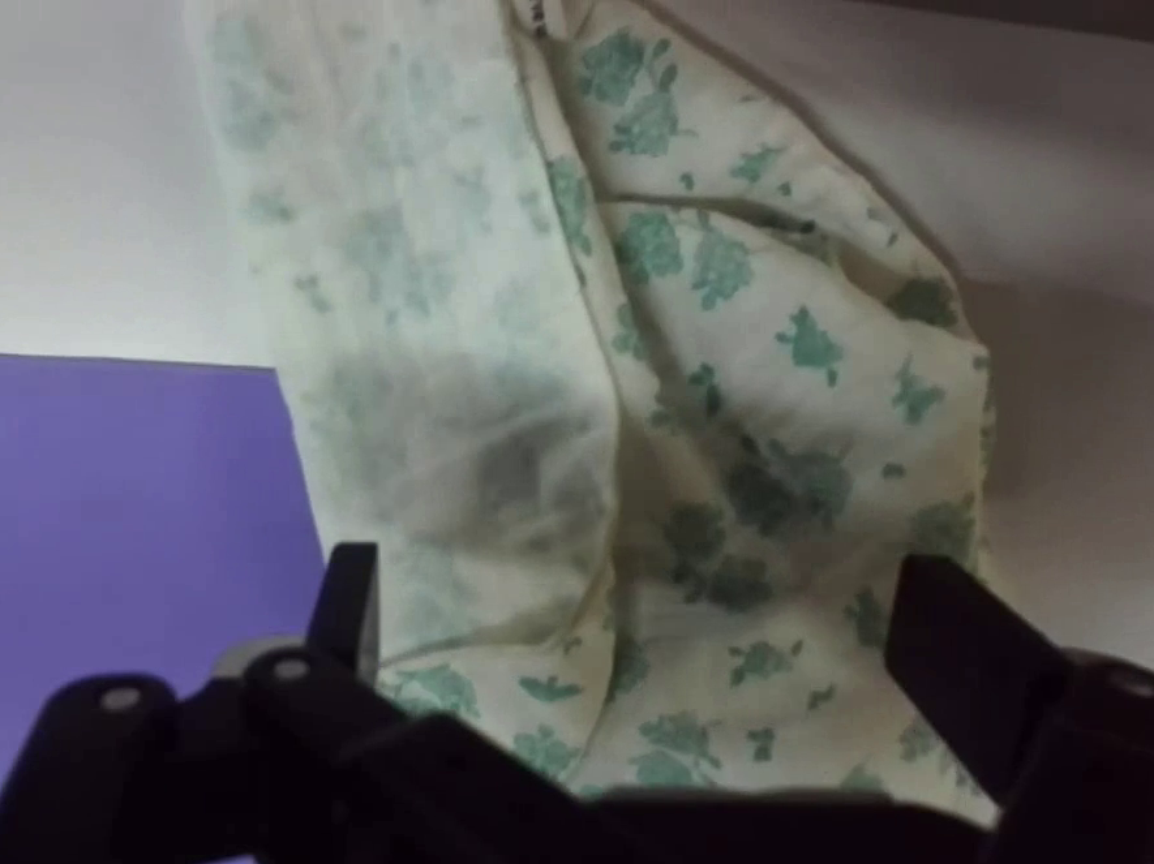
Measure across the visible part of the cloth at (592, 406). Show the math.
Actual span ≈ 13.1 cm
Edge pixels: (290, 406), (989, 406)
Span in pixels = 989 − 290 = 699 px
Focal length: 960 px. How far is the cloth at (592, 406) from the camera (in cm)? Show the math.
Distance = focal length × actual span / span in pixels = 960 × 13.1 / 699 = 18.0 cm
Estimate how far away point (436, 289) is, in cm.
18.8
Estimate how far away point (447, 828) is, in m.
0.083
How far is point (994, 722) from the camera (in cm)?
13.1
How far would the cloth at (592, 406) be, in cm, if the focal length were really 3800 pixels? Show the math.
Distance = focal length × actual span / span in pixels = 3800 × 13.1 / 699 = 71.2 cm
